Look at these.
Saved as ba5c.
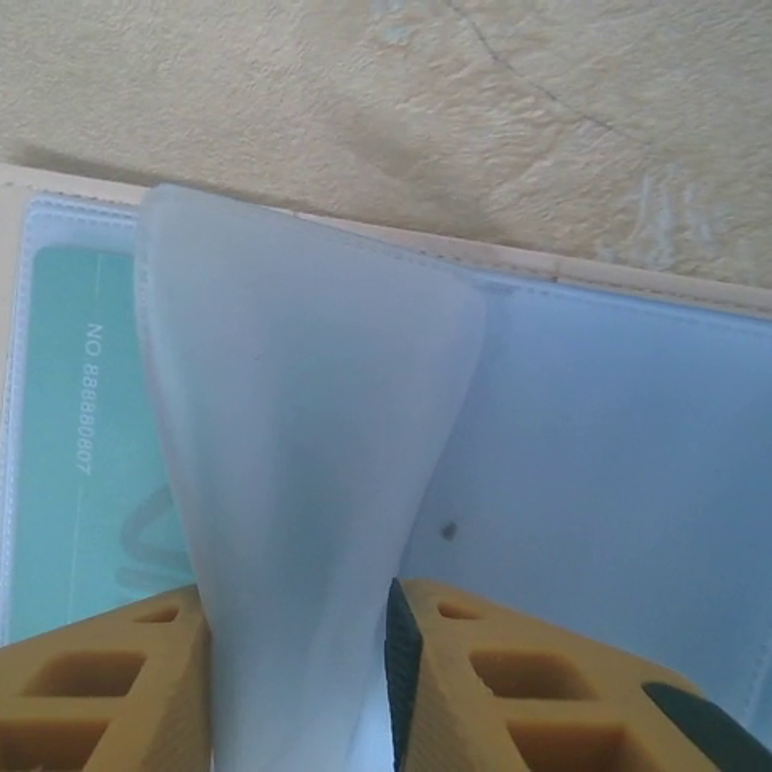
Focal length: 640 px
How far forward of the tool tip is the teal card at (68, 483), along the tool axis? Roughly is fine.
0.03 meters

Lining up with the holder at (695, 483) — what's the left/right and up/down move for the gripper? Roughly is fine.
Right by 0.06 meters and up by 0.01 meters

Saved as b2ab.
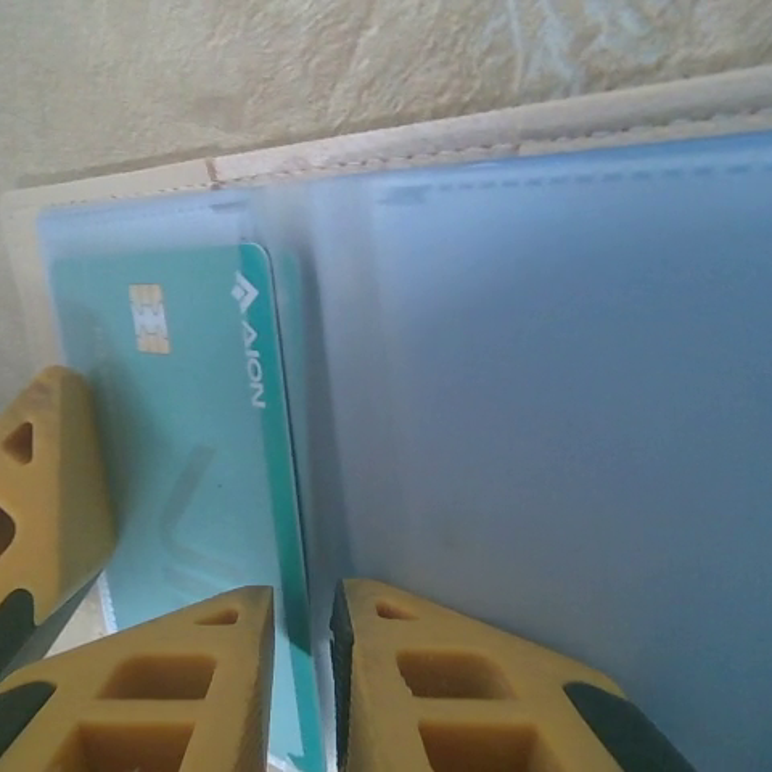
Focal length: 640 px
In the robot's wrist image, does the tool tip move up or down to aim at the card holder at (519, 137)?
Up

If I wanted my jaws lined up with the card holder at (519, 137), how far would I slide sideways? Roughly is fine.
Right by 0.02 meters

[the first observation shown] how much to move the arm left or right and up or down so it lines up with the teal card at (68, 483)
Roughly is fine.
Left by 0.05 meters and up by 0.00 meters

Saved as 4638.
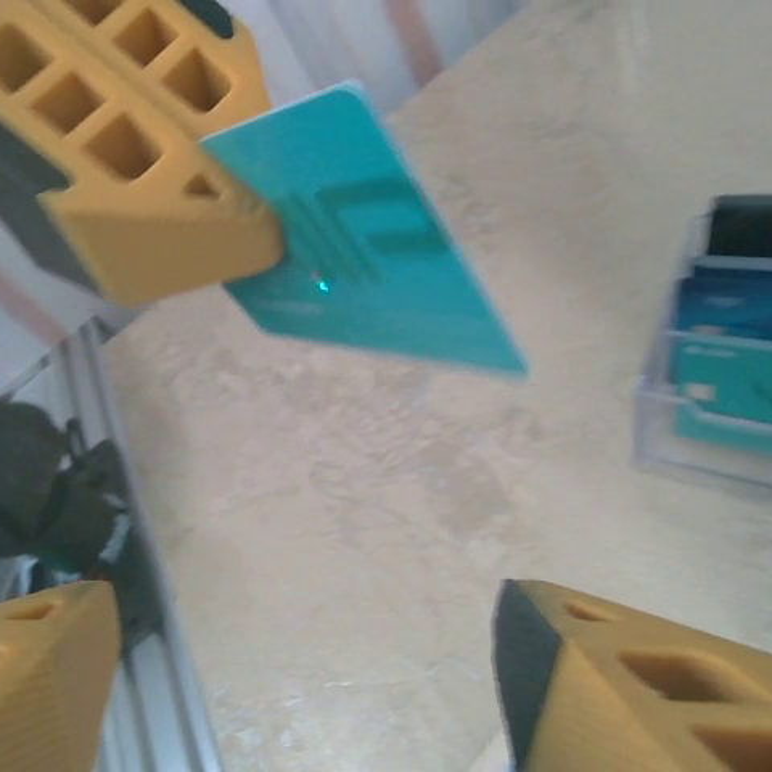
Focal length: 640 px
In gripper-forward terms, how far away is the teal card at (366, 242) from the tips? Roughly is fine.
0.03 meters

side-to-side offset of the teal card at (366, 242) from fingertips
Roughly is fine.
Right by 0.01 meters

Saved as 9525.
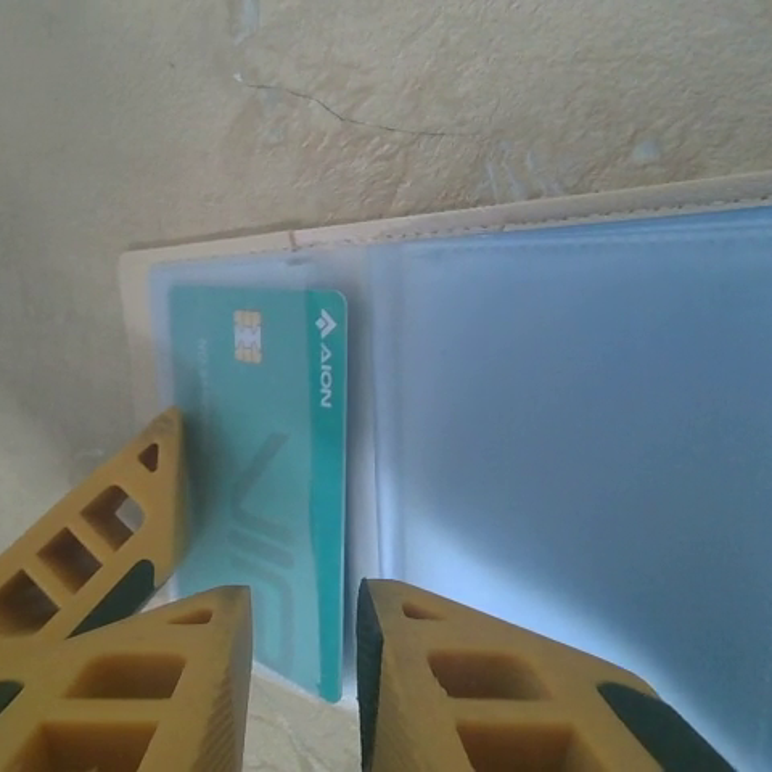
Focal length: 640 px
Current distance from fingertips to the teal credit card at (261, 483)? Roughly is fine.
0.05 meters

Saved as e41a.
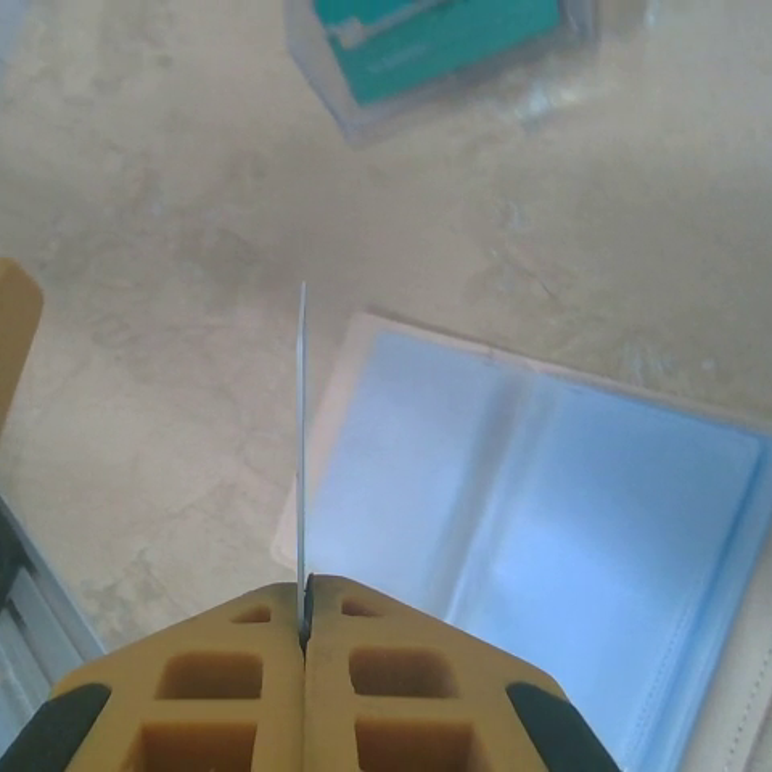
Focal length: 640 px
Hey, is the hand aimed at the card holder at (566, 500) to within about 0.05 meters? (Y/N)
N

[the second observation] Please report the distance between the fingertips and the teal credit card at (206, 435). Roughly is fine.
0.03 meters

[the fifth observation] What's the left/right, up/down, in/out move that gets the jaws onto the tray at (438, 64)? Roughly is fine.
Right by 0.05 meters, up by 0.07 meters and forward by 0.21 meters

